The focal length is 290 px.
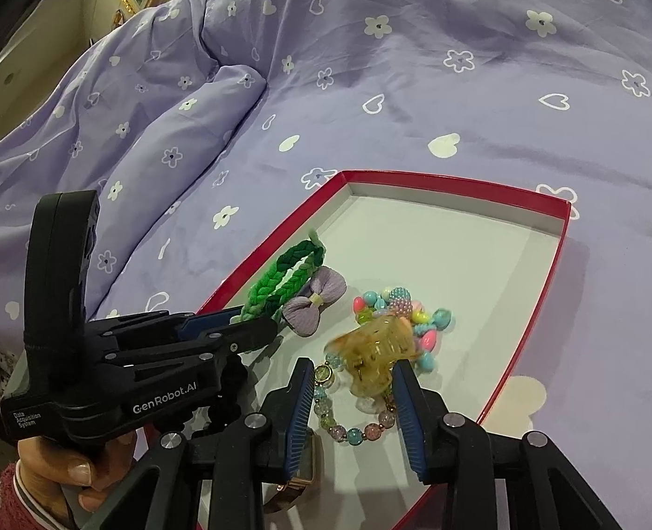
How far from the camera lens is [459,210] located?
200 mm

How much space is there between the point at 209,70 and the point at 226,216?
60.3 cm

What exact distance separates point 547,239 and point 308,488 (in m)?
0.206

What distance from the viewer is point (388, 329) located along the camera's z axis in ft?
0.433

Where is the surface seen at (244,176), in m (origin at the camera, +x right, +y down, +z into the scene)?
(-0.129, -0.140, 0.426)

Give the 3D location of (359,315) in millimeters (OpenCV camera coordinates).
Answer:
(20, 30, 170)

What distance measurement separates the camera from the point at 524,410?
9.4 centimetres

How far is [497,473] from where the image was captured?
0.176 ft

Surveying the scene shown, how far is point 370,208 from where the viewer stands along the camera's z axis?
0.253 meters

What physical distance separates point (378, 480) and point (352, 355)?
0.205ft

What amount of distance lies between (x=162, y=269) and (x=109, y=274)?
206mm

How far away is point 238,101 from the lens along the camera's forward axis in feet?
1.829

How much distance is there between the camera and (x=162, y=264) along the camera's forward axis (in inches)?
15.28

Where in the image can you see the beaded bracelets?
[404,317]

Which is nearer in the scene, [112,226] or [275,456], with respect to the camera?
[275,456]

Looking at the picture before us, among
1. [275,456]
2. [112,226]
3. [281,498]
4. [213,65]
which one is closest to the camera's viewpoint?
[275,456]

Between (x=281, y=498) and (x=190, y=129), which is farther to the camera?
(x=190, y=129)

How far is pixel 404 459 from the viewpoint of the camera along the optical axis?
0.345 feet
